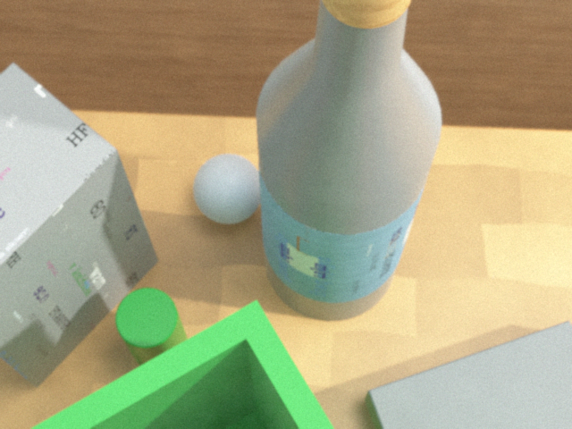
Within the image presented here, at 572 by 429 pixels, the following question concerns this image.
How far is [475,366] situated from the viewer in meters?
0.56

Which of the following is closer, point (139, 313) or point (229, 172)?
point (139, 313)

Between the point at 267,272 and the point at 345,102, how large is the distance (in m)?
0.23

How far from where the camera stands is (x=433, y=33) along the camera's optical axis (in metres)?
0.93

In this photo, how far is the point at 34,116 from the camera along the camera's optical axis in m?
0.46

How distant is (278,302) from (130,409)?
194mm

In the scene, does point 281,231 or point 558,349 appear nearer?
point 281,231

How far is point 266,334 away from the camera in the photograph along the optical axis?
417 millimetres

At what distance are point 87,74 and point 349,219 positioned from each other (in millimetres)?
654

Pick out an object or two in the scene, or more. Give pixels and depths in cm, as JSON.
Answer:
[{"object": "ball", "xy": [227, 189], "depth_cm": 57.9}]

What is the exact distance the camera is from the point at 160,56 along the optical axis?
3.258 feet

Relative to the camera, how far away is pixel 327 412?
57.6 centimetres

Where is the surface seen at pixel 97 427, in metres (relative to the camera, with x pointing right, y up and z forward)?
(-0.073, -0.083, 0.410)

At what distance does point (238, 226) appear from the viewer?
0.61 m

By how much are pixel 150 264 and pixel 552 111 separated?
0.60 m

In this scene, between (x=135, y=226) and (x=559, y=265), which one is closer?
(x=135, y=226)

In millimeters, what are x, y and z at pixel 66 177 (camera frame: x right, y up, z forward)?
(-94, 16, 449)

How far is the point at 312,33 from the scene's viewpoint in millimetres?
939
